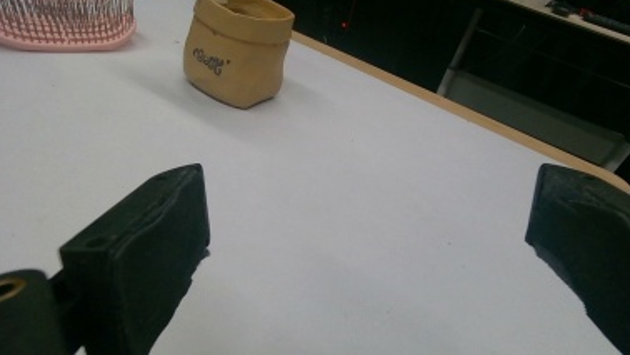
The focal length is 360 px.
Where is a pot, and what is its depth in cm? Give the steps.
Location: (237, 55)
Endpoints: (189, 30), (291, 32)
Span in the image = √((291 - 189)² + (32 - 30)²) = 102 px
Real span ≈ 8.1 cm
Depth = focal length × real span / span in the image = 360 × 8.1 / 102 = 28.6 cm
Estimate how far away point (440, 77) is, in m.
1.688
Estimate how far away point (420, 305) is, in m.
0.188
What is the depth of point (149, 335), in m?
0.066
